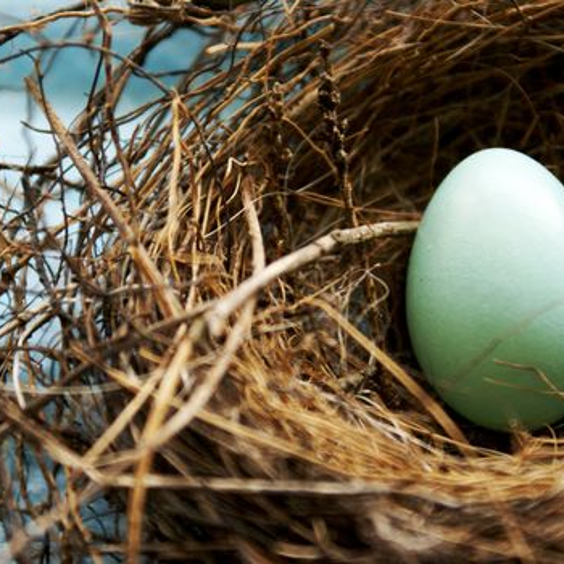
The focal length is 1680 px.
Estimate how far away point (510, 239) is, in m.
0.180
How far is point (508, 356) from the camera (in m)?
0.179
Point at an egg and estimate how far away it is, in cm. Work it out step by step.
Position in the image: (506, 294)
Endpoints: (490, 149), (522, 426)
Apparent size = √((522 - 490)² + (426 - 149)²) = 279 px
Real size ≈ 3.0 cm
Distance from the camera = focal length × real size / apparent size = 1680 × 3.0 / 279 = 18.1 cm
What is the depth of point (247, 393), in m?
0.165
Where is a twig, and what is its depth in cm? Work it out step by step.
Position in the image: (300, 261)
Endpoints: (207, 315), (418, 221)
Apparent size = √((418 - 207)² + (315 - 221)²) = 231 px
Real size ≈ 2.2 cm
Distance from the camera = focal length × real size / apparent size = 1680 × 2.2 / 231 = 16.0 cm
